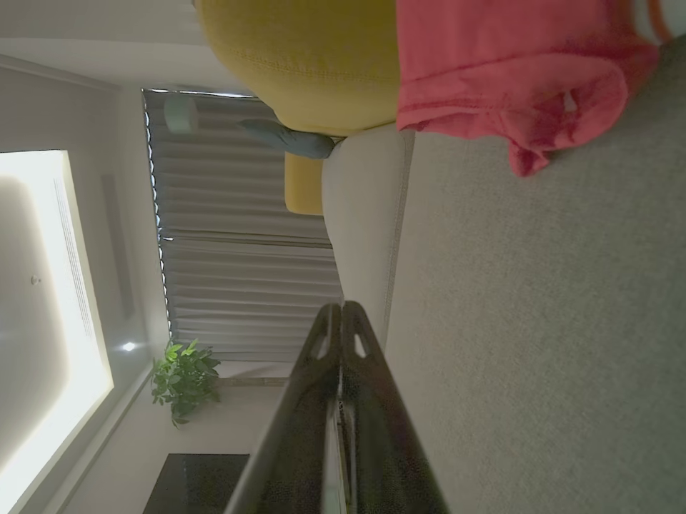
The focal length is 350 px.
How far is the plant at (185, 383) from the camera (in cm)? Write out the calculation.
Real size ≈ 60.1 cm
Endpoints: (152, 383), (214, 383)
Apparent size = 214 − 152 = 62 px
Distance from the camera = focal length × real size ÷ apparent size = 350 × 60.1 ÷ 62 = 339.3 cm
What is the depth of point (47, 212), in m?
2.637
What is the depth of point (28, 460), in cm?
260.6
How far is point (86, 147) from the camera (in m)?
2.972
